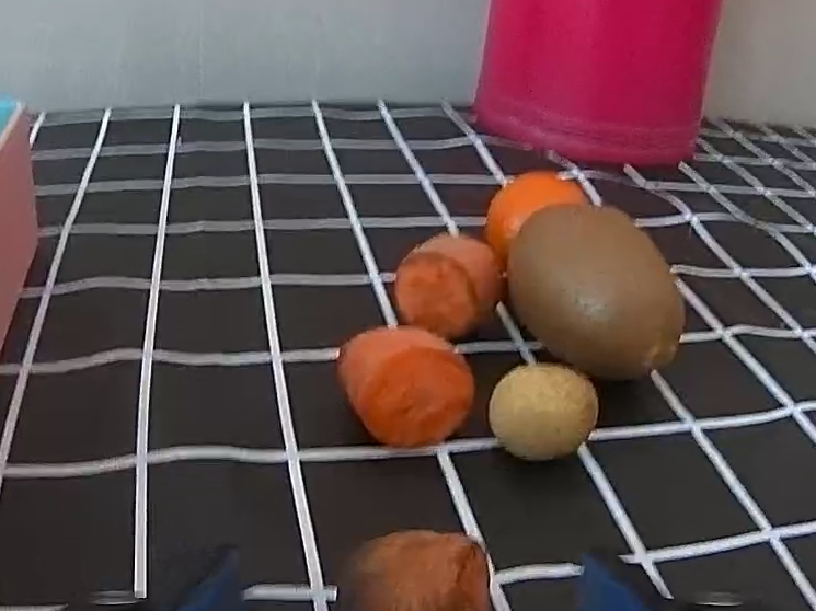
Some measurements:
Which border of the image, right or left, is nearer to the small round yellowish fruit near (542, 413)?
right
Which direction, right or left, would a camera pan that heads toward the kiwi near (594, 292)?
right
